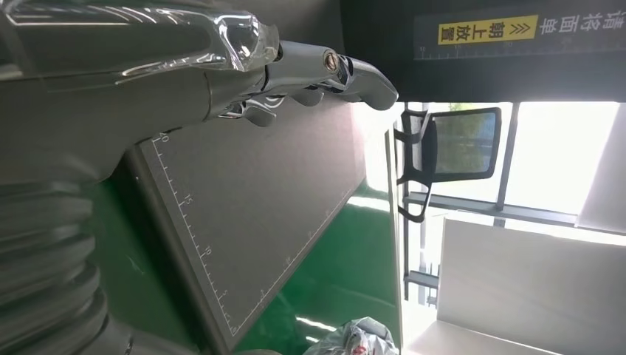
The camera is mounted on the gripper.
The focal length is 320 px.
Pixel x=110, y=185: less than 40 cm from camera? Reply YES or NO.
YES.
